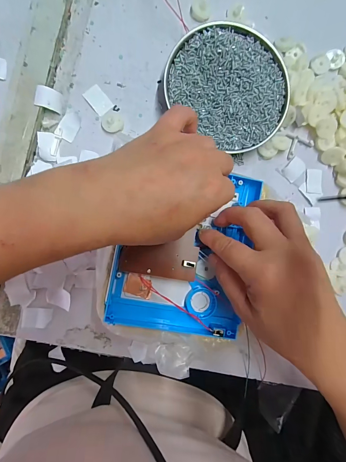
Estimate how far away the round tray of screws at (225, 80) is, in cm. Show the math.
Edges: (175, 45), (280, 126)
Actual size ≈ 14.4 cm
Size in the image = √((280 - 175)² + (126 - 45)²) = 133 px
Focal length ≈ 260 px
Distance = focal length · actual size / size in the image = 260 · 14.4 / 133 = 28.2 cm
